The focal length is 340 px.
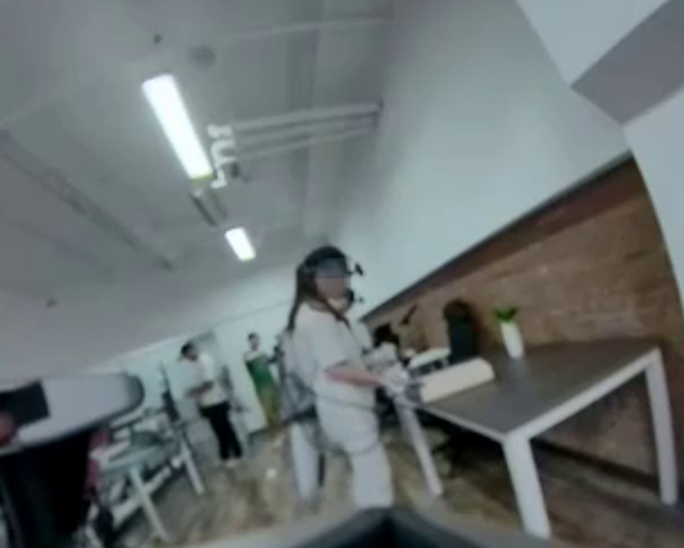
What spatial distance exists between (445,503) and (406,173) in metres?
2.308

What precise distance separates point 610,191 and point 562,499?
1.455 metres

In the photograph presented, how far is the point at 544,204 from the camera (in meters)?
1.376

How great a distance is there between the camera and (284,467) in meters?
3.430

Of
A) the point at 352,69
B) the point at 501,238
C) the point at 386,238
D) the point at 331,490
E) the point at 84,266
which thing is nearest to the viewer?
the point at 501,238

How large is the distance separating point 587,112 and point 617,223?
1.435 ft

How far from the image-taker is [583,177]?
1083 millimetres

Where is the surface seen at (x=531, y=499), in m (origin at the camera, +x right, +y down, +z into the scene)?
(0.550, 0.648, 0.758)

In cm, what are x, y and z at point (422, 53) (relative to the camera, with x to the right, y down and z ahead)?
(44.0, -134.4, 190.4)

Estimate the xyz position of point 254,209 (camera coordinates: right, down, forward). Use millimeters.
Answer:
(-1225, -921, 4863)

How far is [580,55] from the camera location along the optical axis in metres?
0.752

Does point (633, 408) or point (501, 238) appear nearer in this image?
point (633, 408)

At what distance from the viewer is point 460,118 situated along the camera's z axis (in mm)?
1733

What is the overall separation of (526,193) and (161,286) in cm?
626.0

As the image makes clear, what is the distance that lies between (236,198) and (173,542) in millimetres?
3837

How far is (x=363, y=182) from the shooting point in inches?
142.64

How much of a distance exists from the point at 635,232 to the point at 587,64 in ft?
2.145

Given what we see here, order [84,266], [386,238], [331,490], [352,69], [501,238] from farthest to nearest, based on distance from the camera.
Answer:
[84,266] → [386,238] → [352,69] → [331,490] → [501,238]

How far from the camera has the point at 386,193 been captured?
307.0 cm

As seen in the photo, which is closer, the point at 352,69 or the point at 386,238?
the point at 352,69

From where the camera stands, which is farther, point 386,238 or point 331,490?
point 386,238

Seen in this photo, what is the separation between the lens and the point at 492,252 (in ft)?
6.481

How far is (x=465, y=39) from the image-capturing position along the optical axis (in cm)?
150.3
